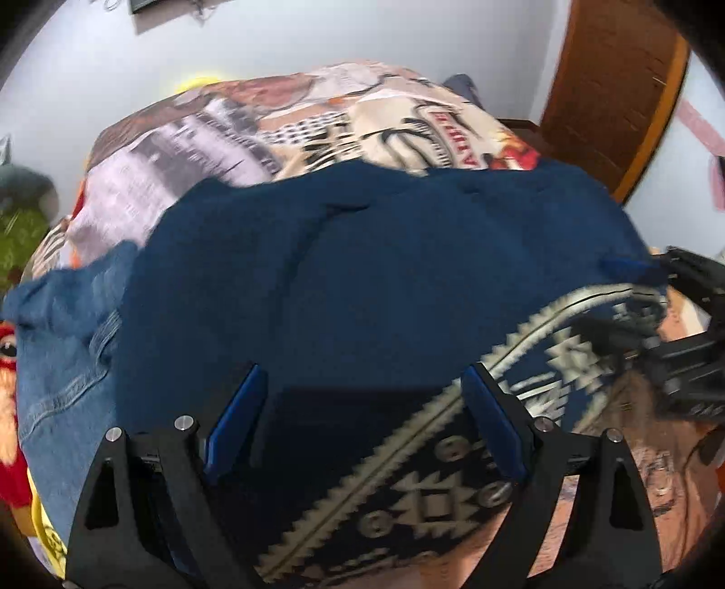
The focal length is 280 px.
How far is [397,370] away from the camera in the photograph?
0.108 m

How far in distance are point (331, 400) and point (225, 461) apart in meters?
0.049

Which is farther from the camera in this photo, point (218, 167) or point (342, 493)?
point (218, 167)

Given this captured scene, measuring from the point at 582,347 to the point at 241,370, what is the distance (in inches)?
6.07

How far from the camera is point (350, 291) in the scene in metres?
0.125

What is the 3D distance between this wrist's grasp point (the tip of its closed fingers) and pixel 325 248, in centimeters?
5.9

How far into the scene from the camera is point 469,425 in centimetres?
9.6

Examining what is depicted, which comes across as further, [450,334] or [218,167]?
[218,167]

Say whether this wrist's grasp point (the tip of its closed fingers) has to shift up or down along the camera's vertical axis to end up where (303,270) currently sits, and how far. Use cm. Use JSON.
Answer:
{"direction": "up", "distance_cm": 4.5}

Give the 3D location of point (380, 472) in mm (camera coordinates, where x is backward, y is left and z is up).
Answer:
(-90, -7, -69)

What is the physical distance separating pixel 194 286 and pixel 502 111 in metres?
2.027

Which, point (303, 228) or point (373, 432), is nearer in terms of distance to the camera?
point (373, 432)

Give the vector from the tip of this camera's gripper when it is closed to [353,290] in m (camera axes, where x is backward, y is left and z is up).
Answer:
(0.005, 0.004, 0.035)

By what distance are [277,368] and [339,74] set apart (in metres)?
0.519

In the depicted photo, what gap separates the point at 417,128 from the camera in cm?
31.0

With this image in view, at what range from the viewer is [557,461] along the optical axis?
0.049m

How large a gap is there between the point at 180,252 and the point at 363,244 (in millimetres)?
93

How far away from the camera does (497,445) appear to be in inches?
2.81

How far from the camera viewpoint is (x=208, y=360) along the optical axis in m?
0.099

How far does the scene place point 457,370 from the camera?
0.351ft

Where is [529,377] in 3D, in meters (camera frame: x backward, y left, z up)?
(-0.101, -0.072, -0.037)

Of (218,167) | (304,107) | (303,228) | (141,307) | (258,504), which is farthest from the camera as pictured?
(304,107)

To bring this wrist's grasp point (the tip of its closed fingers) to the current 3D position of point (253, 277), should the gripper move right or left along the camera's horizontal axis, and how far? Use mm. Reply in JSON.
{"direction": "left", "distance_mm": 50}

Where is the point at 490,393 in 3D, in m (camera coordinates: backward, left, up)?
(-0.083, -0.043, -0.035)

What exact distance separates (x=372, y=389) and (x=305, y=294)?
50 millimetres

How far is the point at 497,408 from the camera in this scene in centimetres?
7.6

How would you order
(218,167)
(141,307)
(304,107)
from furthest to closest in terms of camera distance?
(304,107) > (218,167) > (141,307)
